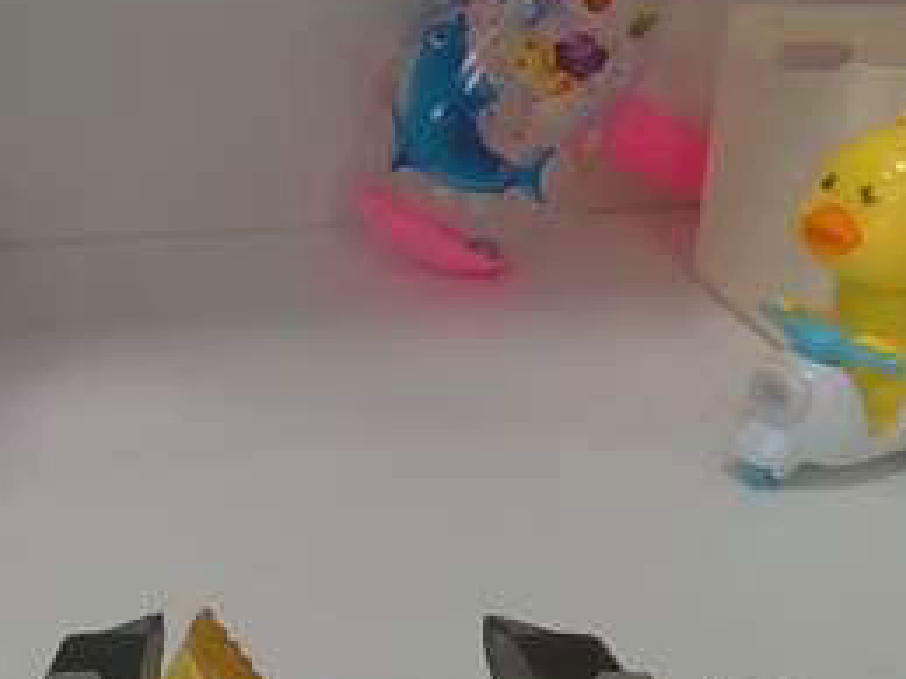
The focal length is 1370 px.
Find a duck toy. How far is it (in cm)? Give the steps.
Pixel: (858, 390)
Edge pixels: (854, 463), (865, 134)
Apparent size = sqrt((865 - 854)**2 + (463 - 134)**2) = 329 px
Actual size ~ 10.7 cm
Depth = focal length * actual size / apparent size = 1370 * 10.7 / 329 = 44.6 cm
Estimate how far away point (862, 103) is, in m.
0.488
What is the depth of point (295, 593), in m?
0.395
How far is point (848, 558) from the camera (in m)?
0.421
